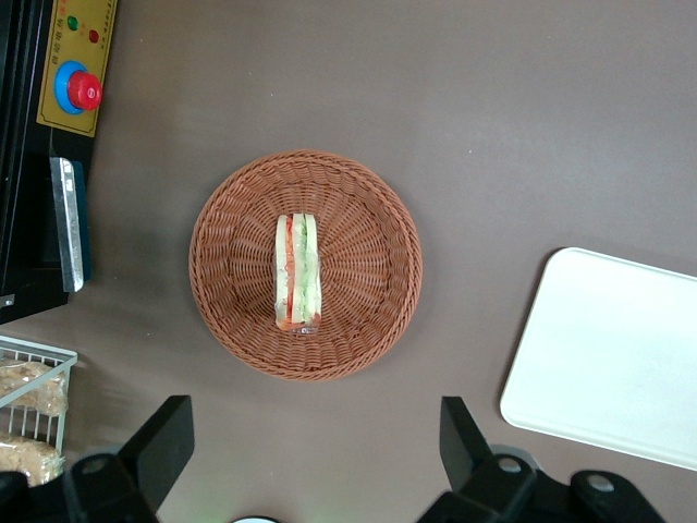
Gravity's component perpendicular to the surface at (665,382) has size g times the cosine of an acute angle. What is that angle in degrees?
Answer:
0
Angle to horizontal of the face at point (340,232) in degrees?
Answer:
1
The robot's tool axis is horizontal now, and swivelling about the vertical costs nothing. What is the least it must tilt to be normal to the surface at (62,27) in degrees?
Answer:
5
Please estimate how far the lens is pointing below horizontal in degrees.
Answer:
80
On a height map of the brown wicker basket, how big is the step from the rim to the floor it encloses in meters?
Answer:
0.04
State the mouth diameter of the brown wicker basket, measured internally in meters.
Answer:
0.28
